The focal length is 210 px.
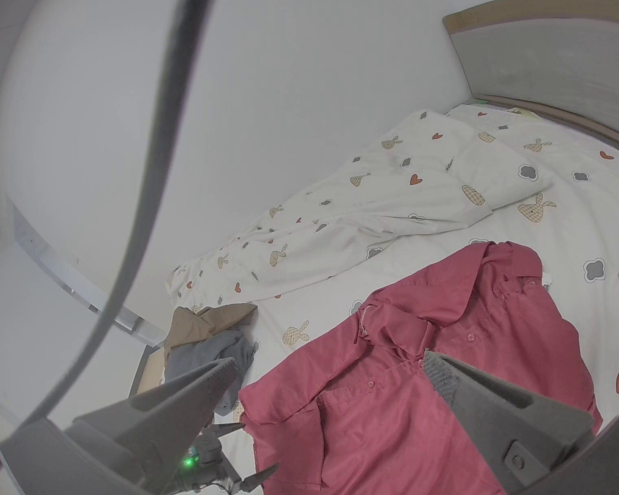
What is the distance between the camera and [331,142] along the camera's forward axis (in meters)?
0.88

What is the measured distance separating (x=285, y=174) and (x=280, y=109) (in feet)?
0.95

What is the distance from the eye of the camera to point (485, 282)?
26.5cm

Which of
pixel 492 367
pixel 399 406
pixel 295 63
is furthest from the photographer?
pixel 295 63

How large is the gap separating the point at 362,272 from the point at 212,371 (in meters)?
0.46

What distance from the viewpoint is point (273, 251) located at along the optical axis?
0.71 meters

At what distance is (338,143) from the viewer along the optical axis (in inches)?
34.83

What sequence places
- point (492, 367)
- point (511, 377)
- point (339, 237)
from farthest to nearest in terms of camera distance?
point (339, 237), point (492, 367), point (511, 377)

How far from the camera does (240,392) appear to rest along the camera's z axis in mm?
409

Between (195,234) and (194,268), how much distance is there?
201 millimetres

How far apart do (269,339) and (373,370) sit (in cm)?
31.9

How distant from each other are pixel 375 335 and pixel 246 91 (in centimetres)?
97.5

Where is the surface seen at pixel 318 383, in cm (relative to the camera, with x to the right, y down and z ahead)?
(1.3, 25.3, 34.8)

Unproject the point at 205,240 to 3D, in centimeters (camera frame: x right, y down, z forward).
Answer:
(-61.3, -4.3, 118.8)

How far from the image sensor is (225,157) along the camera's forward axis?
2.999 ft

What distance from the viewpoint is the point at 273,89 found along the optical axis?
75.2cm

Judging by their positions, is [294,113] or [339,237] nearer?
[339,237]

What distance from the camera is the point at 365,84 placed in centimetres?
73.8

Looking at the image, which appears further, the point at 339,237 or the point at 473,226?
the point at 339,237

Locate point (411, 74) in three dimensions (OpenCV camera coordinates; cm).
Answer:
(42.1, -76.5, 69.7)

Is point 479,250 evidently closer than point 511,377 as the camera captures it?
No

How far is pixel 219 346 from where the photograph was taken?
0.51 metres

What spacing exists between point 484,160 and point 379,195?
11.89 inches
